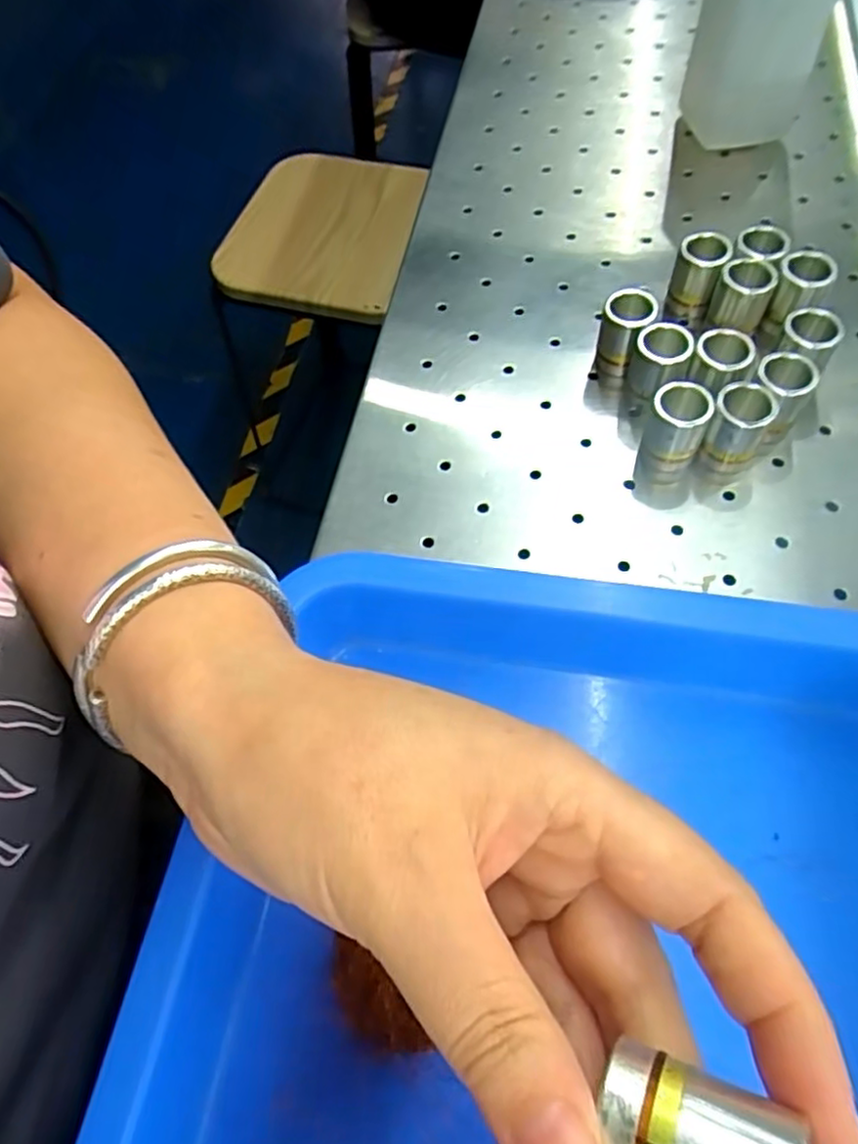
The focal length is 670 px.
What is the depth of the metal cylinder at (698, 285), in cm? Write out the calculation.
Endpoints: (715, 231), (673, 320)
Physical span ≈ 4.6 cm
Span in pixels = √((715 - 673)² + (320 - 231)²) = 98 px
Depth = focal length · physical span / span in pixels = 670 · 4.6 / 98 = 31.4 cm
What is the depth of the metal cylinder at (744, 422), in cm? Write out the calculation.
Endpoints: (754, 383), (724, 474)
Physical span ≈ 3.9 cm
Span in pixels = √((754 - 724)² + (474 - 383)²) = 96 px
Depth = focal length · physical span / span in pixels = 670 · 3.9 / 96 = 27.2 cm
